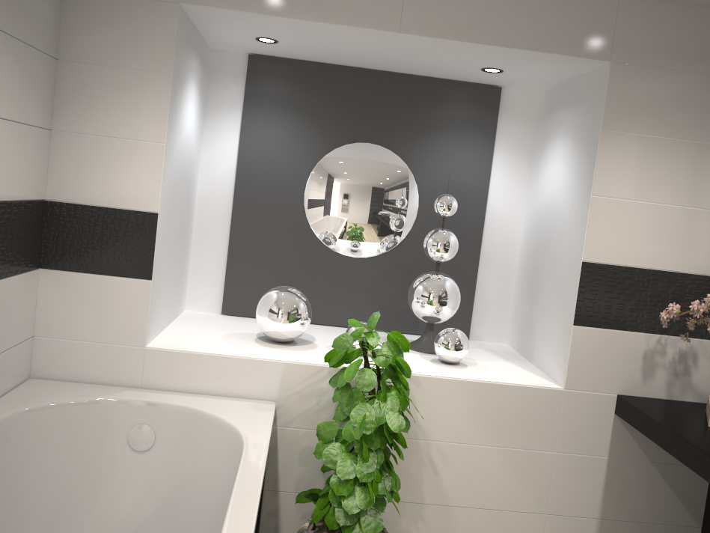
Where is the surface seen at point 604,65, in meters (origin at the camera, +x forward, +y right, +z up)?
(2.79, 1.06, 0.85)

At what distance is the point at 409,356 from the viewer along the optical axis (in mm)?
3137

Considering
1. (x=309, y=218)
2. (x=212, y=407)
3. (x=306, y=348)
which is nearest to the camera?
(x=212, y=407)

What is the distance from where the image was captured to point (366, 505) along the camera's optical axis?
2452 mm

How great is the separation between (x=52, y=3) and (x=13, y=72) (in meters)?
0.42

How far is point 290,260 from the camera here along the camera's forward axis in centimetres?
357

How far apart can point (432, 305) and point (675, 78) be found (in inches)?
56.9

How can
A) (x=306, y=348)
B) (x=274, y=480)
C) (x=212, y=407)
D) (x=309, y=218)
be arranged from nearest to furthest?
1. (x=212, y=407)
2. (x=274, y=480)
3. (x=306, y=348)
4. (x=309, y=218)

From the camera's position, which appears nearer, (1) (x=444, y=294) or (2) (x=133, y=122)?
(2) (x=133, y=122)

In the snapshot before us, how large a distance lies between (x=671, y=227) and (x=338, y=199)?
1598mm

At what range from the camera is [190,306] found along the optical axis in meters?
3.59

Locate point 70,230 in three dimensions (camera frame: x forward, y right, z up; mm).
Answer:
(2676, -1150, 147)

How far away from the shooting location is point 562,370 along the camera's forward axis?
2.92m

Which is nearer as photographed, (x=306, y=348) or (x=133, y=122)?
(x=133, y=122)

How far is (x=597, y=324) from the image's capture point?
2862 mm

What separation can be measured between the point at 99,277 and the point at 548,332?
6.60 ft

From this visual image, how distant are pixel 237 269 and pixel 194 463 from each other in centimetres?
122

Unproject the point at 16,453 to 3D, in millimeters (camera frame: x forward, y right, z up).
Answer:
(2354, -1192, -656)

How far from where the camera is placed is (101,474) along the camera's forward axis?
2593mm

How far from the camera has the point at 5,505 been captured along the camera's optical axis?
231cm

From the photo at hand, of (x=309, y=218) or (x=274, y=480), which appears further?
(x=309, y=218)

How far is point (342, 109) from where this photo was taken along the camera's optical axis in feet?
11.5

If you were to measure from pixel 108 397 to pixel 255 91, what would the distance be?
5.64 ft
